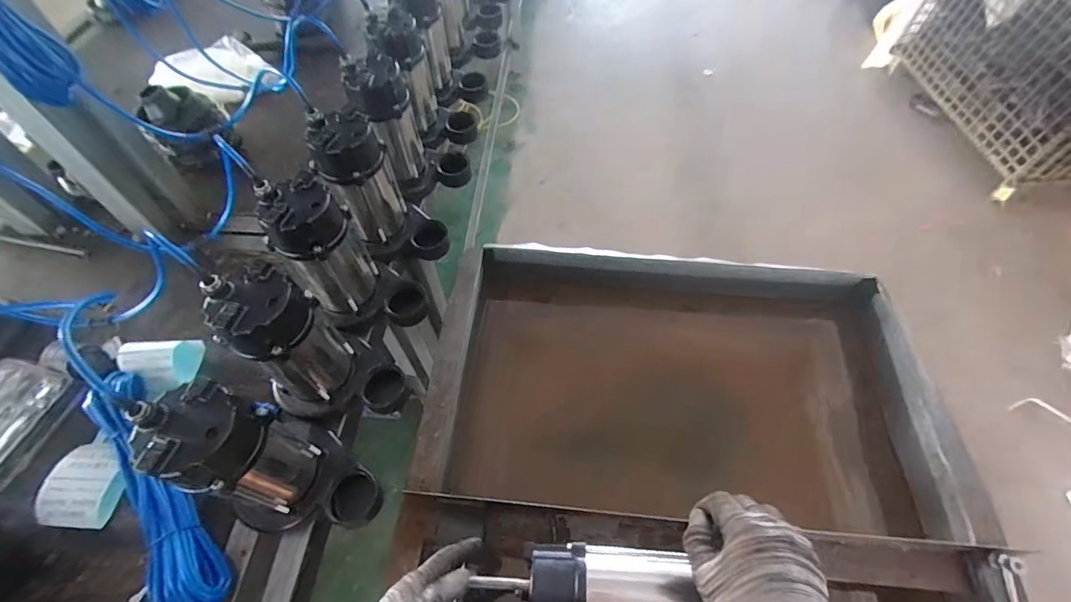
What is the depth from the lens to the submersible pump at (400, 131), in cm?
81.9
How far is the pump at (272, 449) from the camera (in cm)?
51.9
